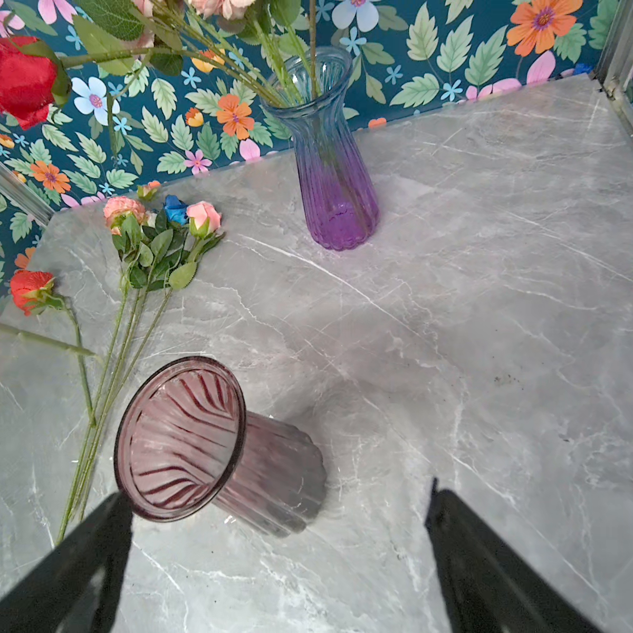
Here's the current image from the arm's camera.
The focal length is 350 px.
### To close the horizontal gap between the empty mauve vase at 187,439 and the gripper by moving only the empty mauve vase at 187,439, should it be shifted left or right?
right

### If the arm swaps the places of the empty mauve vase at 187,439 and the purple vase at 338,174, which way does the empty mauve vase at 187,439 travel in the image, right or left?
right

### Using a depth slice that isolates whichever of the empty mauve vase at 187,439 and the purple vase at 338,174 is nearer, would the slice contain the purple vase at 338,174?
no

